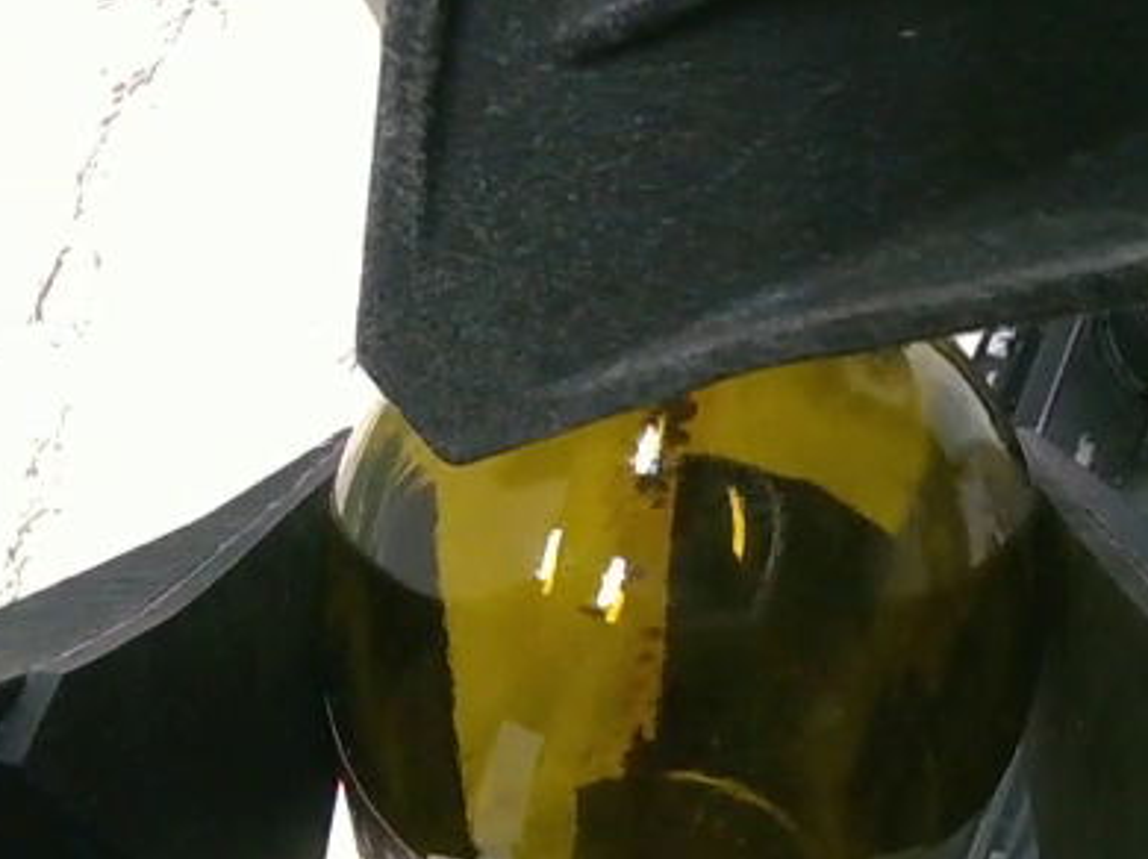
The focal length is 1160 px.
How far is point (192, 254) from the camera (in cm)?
40.8
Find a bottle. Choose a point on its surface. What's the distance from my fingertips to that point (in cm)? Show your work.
Where the fingertips would meet: pixel (690, 458), depth ≈ 14.9 cm
Bottle: pixel (684, 663), depth ≈ 9.6 cm
Forward = object depth − fingertip depth = 9.6 − 14.9 = -5.3 cm
Right of the fingertips ≈ 0.2 cm
Down from the fingertips ≈ 1.1 cm
Total distance = √(forward² + right² + down²) = √((-5.3)² + 0.2² + 1.1²) = 5.4 cm
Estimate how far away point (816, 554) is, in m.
0.099
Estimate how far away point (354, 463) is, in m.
0.119
